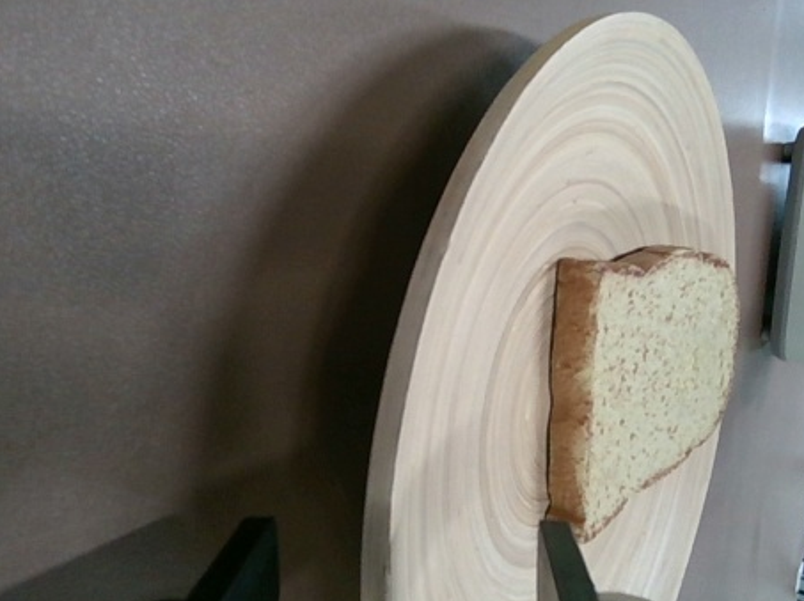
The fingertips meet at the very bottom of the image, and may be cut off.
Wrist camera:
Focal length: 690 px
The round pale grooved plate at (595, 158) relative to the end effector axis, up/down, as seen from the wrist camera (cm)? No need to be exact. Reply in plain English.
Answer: The round pale grooved plate is 11 cm up.
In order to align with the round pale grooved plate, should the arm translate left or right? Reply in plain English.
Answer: Pretty sure it's right.
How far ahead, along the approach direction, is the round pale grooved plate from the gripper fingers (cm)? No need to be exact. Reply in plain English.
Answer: 10 cm in the pointing direction.
